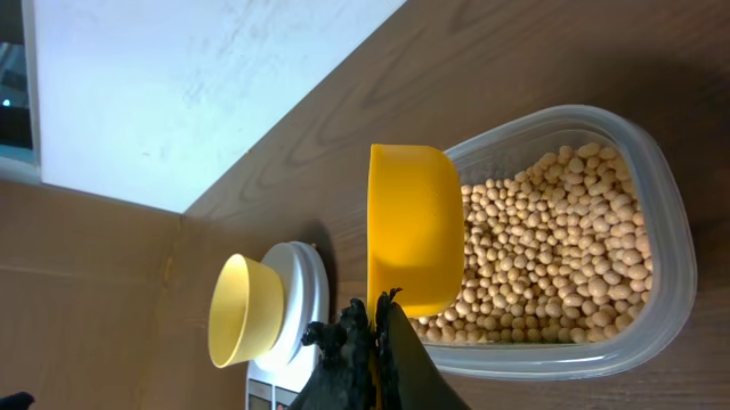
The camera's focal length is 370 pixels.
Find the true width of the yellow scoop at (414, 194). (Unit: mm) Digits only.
30
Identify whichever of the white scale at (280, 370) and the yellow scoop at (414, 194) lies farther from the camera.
white scale
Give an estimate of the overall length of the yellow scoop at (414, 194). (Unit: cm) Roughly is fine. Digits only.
6
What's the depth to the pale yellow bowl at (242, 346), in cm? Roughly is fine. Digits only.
36
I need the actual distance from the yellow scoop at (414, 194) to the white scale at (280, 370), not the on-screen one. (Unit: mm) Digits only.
356
